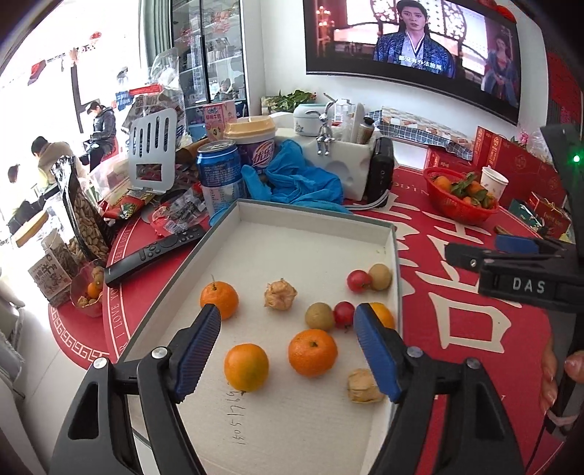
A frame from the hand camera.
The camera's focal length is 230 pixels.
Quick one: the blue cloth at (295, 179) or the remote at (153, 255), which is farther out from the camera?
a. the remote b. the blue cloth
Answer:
b
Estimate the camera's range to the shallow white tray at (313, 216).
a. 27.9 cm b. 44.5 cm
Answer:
a
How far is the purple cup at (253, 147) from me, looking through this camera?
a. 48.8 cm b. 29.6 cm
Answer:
b
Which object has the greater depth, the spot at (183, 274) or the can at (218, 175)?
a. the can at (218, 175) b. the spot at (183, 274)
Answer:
a
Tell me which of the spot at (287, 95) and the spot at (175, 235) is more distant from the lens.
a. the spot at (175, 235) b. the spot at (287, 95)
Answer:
b
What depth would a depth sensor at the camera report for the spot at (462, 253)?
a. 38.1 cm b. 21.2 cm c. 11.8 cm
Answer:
c
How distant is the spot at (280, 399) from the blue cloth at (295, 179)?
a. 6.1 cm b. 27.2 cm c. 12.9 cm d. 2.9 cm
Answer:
b
